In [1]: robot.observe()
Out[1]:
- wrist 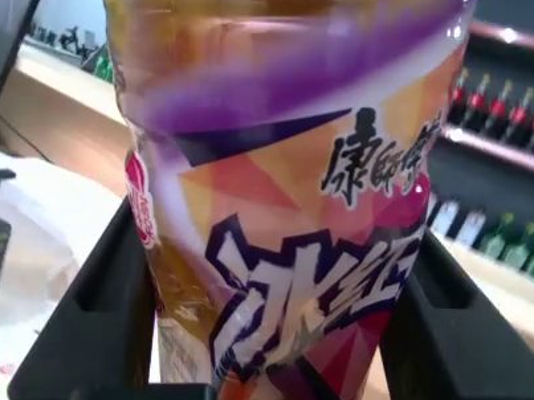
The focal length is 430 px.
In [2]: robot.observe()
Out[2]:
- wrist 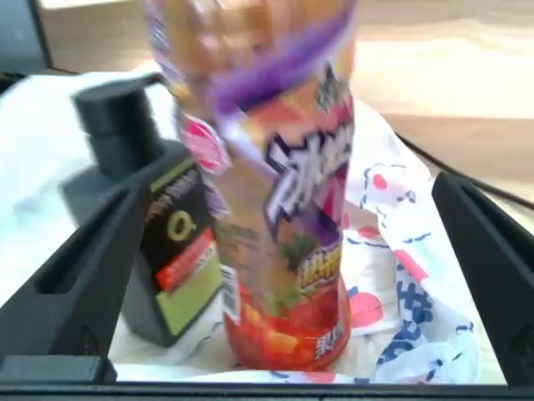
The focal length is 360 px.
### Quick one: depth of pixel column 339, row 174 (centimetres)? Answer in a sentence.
From where the picture was taken, pixel column 339, row 174 is about 12.6 cm away.

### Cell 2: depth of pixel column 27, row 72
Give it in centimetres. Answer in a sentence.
Measured from the camera, pixel column 27, row 72 is 42.2 cm away.

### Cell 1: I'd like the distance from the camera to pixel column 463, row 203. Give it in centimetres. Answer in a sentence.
Relative to the camera, pixel column 463, row 203 sits at a depth of 187.0 cm.

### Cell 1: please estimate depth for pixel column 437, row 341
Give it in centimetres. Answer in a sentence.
The image puts pixel column 437, row 341 at a depth of 7.5 cm.

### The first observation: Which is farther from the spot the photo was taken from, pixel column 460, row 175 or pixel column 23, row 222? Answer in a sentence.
Of pixel column 460, row 175 and pixel column 23, row 222, the one with the larger depth is pixel column 460, row 175.

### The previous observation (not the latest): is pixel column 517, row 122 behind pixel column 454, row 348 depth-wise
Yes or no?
yes

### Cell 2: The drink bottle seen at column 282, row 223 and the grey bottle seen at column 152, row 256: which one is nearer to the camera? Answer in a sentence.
Between the drink bottle seen at column 282, row 223 and the grey bottle seen at column 152, row 256, the one closer to the camera is the drink bottle.

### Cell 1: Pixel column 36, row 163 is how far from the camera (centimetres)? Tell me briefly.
Pixel column 36, row 163 is at a depth of 36.8 cm.

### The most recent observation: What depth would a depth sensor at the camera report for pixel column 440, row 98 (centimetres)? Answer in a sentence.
In camera coordinates, pixel column 440, row 98 has a depth of 41.1 cm.

